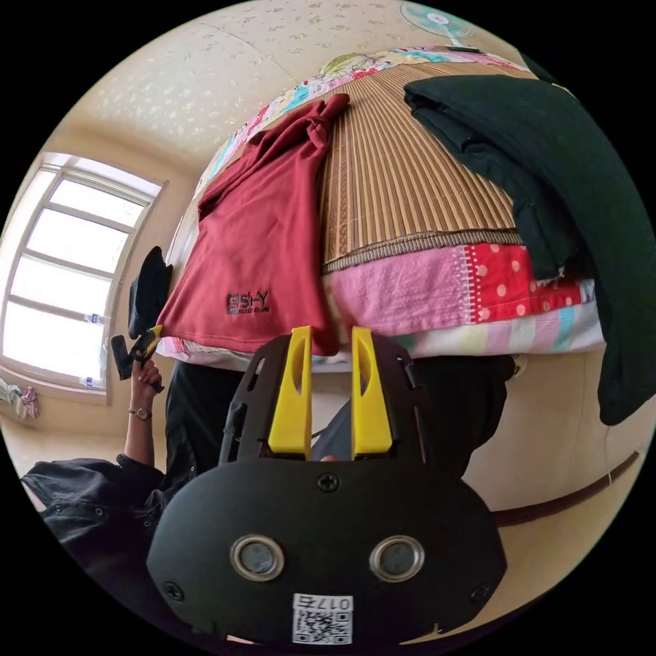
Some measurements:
1. What depth would a depth sensor at the camera report for the point at (169, 347), in centimetres?
50.6cm
2. What distance is the point at (195, 385) from the camera at, in centimetres?
43.1cm
3. The point at (186, 406) and the point at (159, 275): which of them is farther from the lens?
the point at (159, 275)
4. Say which is more distant from the camera: the point at (162, 345) or the point at (186, 218).
the point at (186, 218)
5. Compute the norm of the vector from the point at (159, 275) to the point at (186, 406). In centimetres, please.
69.5cm
6. Estimate the real-world distance between the point at (195, 385) and the point at (162, 345). In centimetres, please.
35.6cm
